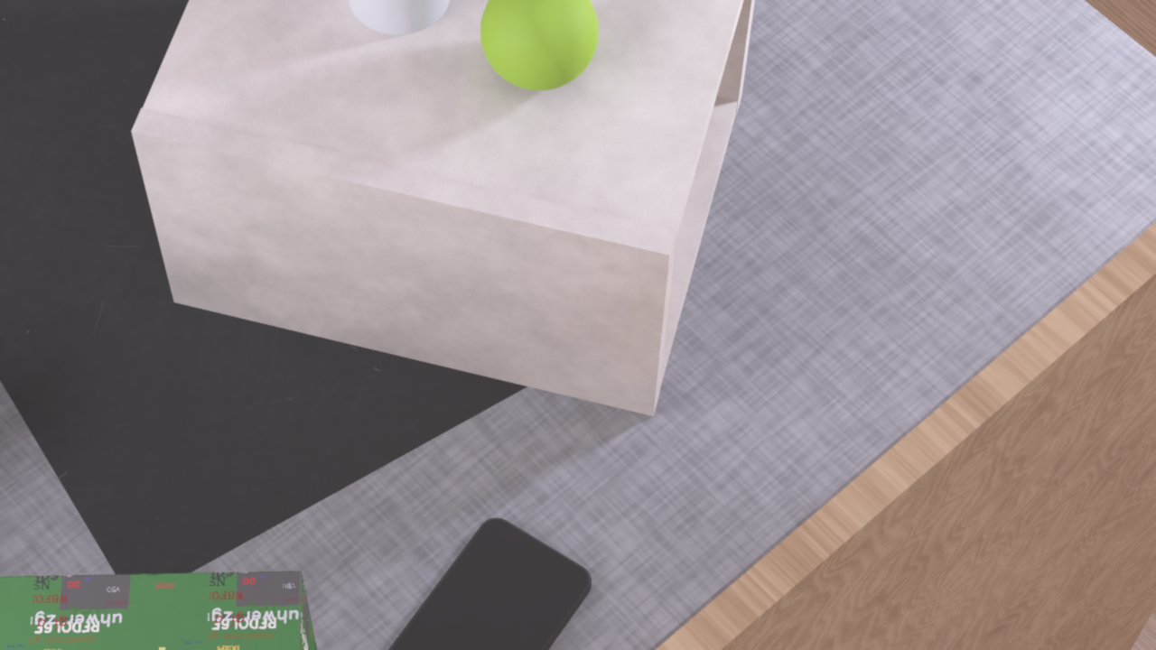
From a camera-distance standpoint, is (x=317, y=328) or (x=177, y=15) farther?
(x=177, y=15)

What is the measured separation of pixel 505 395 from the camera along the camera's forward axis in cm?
146.8

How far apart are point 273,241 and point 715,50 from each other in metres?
0.28

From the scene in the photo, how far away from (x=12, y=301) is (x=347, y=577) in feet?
0.95

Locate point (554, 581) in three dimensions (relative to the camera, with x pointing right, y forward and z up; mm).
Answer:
(-14, 1398, -152)

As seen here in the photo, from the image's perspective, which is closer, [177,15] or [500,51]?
[500,51]

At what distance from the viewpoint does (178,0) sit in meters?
1.62

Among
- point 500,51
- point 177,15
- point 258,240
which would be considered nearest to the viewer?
point 500,51

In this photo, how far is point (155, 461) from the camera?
1441 mm

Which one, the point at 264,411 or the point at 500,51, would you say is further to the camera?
the point at 264,411

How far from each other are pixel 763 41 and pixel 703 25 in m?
0.24

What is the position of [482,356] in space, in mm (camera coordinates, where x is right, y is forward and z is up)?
(-58, 1454, -19)

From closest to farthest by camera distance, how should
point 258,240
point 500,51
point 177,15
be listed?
point 500,51 → point 258,240 → point 177,15

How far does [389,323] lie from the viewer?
1449 millimetres

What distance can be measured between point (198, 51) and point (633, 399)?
0.34 meters

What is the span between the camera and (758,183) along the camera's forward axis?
1552 millimetres

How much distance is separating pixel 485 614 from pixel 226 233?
10.73 inches

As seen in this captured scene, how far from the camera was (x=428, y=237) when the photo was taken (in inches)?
53.15

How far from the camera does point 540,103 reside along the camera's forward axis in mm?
1350

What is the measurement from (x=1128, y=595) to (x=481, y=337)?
735mm

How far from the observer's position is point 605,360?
1.42 m

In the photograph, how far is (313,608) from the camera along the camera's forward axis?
1.40 meters

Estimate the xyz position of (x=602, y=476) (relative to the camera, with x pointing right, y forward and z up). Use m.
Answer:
(0.015, 1.442, -0.092)
